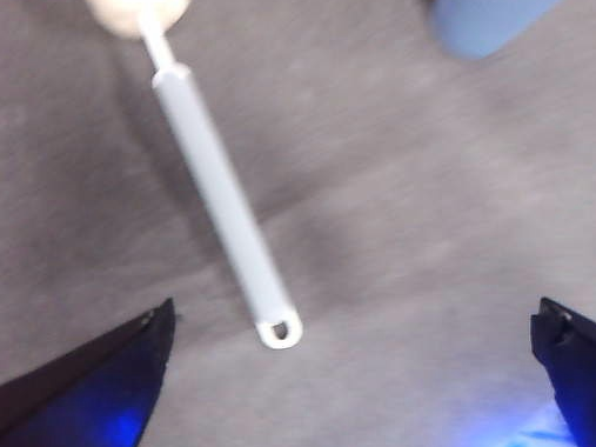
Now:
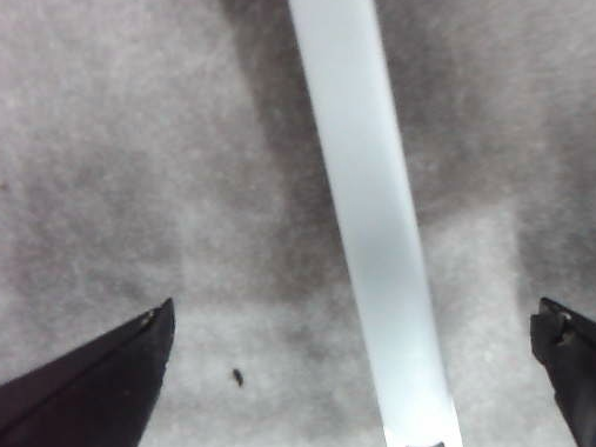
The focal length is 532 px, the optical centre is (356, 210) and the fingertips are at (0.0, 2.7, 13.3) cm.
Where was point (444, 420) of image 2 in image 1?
[284, 306]
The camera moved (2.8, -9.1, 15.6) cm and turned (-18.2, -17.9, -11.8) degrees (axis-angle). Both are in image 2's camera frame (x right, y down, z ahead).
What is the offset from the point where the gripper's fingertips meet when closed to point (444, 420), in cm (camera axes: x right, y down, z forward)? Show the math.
In image 1: (284, 306)
Lens distortion: small
Without the rotation = (284, 306) rotated by (18.2, 17.9, 11.8) degrees = (451, 136)
Parallax in y = 136 − 420 = -284 px
Pixels from centre = 136 − 210 = -74 px
Depth = (focal length × move down − pixels from centre × move ahead) / parallax = (532 × (-9.1) − (-74) × 15.6) / (-284) = (-4841.2 − (-1154.4)) / (-284) = -3686.8 / (-284) = 13.0 cm
Right of the camera = (x − centre x) × depth / focal length = (444 − 356) × 13.0 / 532 = 2.2 cm
Down from the camera = (y − centre y) × depth / focal length = (420 − 210) × 13.0 / 532 = 5.1 cm
From the fingertips = (right, down, depth) − fingertips = (2.2, 5.1, 13.0) − (0.0, 2.7, 13.3) = (2.2, 2.4, -0.3) cm
Between the fingers? no
